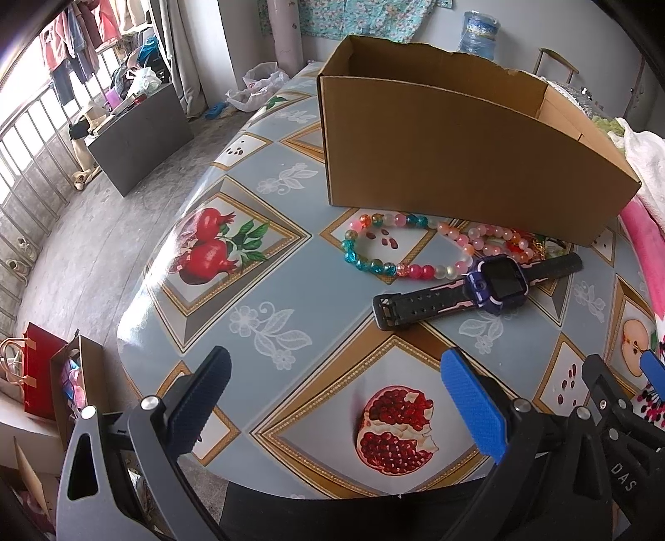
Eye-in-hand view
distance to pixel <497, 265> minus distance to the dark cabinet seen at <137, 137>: -0.718 m
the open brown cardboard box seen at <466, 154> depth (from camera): 0.158 m
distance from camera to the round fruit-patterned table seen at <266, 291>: 0.180 m
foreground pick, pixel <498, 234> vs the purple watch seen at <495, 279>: The purple watch seen at <495, 279>
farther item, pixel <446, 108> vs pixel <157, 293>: Pixel <157, 293>
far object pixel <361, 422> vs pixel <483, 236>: Pixel <483, 236>
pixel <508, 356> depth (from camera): 0.144 m
